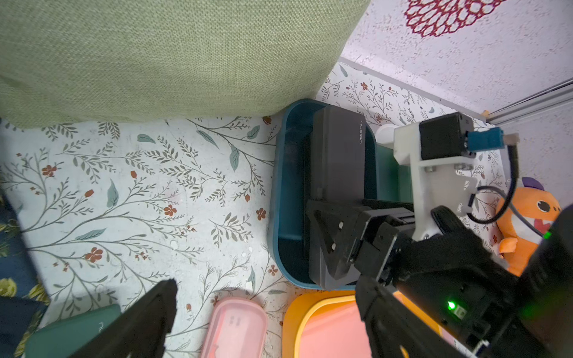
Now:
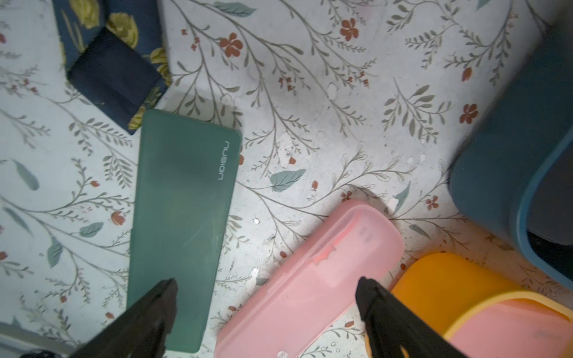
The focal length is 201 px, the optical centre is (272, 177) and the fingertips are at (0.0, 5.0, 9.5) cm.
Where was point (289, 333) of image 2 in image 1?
out of view
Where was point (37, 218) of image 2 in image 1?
out of view
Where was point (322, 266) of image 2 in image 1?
out of view
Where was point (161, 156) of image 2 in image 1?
out of view
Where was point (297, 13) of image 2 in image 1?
[134, 218]
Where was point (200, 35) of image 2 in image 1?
[69, 260]
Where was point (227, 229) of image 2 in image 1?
out of view
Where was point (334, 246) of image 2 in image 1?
[216, 344]
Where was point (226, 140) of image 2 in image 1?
[100, 322]
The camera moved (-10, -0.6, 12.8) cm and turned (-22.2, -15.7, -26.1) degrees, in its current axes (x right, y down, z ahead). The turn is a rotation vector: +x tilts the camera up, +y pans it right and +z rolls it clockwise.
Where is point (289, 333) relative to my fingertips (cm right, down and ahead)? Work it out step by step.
Match in image 1: out of view, so can't triangulate
Depth by eye ≈ 19.8 cm
Right of the camera ≈ 1.7 cm
Down from the camera ≈ 14.5 cm
Offset = (right, down, depth) − fingertips = (1.7, 14.5, 19.8) − (0.0, 5.0, 9.5) = (1.7, 9.5, 10.3) cm
Would closing now pinch that exact spot? no
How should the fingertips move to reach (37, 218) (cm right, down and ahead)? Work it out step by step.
Match in image 1: out of view, so can't triangulate
Depth by eye ≈ 17.0 cm
Right of the camera ≈ -20.0 cm
Down from the camera ≈ 3.3 cm
Offset = (right, down, depth) − fingertips = (-20.0, 3.3, 17.0) − (0.0, 5.0, 9.5) = (-20.0, -1.7, 7.5) cm
Would closing now pinch that exact spot? no
